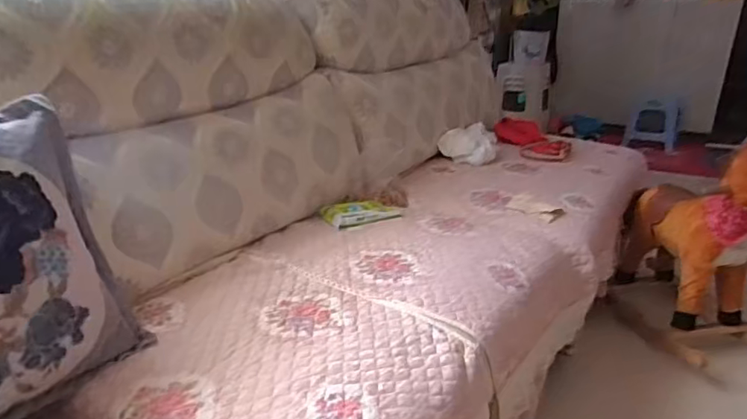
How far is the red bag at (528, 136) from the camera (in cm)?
183.9
